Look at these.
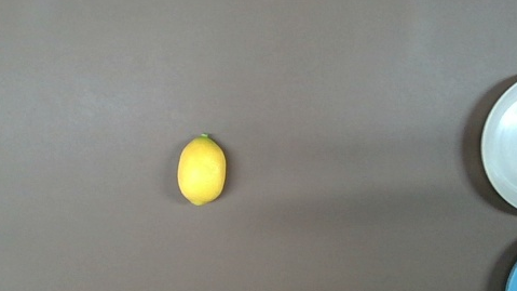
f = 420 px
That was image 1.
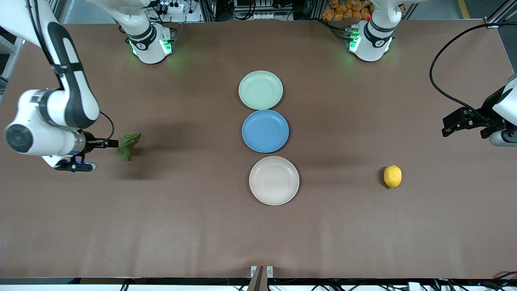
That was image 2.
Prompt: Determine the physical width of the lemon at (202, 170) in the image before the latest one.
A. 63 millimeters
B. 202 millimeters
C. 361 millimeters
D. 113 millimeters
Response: A

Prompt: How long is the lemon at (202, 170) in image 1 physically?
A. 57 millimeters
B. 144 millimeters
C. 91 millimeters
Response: C

